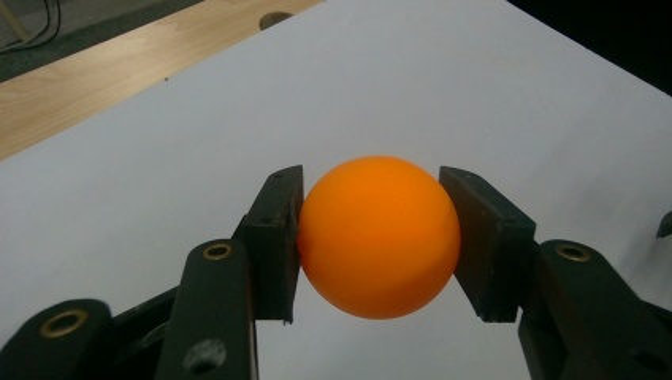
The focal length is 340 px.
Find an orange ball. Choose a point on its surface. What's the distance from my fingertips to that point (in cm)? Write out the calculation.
Where the fingertips would meet: at (367, 209), depth ≈ 11.2 cm
Orange ball: at (379, 238), depth ≈ 7.9 cm
Ahead = object depth − fingertip depth = 7.9 − 11.2 = -3.3 cm
Right of the fingertips ≈ 0.0 cm
Down from the fingertips ≈ 0.5 cm
Distance = √(ahead² + right² + down²) = √((-3.3)² + 0.0² + 0.5²) = 3.3 cm
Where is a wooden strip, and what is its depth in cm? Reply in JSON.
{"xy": [59, 94], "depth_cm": 30.9}
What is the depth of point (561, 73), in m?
0.378
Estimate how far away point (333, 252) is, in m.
0.082
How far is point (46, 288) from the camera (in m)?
0.214
